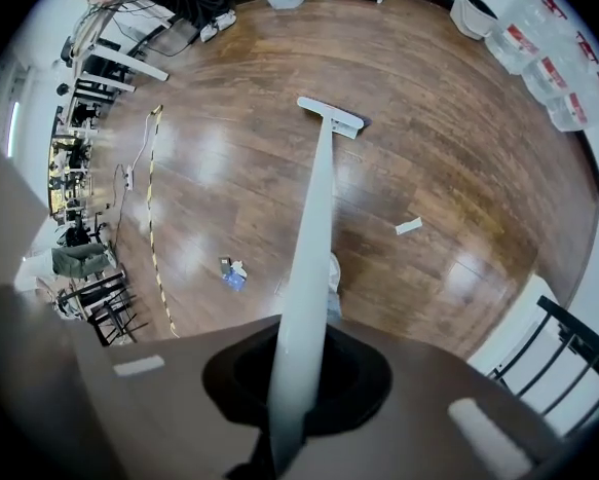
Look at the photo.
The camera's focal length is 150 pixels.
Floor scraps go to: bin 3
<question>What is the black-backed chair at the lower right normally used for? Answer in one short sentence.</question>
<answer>It is used for sitting on.</answer>
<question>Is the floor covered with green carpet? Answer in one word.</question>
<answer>No</answer>
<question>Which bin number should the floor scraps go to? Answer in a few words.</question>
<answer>Bin 3</answer>
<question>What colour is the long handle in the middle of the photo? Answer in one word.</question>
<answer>White</answer>
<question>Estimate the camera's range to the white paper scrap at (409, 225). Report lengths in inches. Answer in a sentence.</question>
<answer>The white paper scrap at (409, 225) sits about 19.3 inches away.</answer>
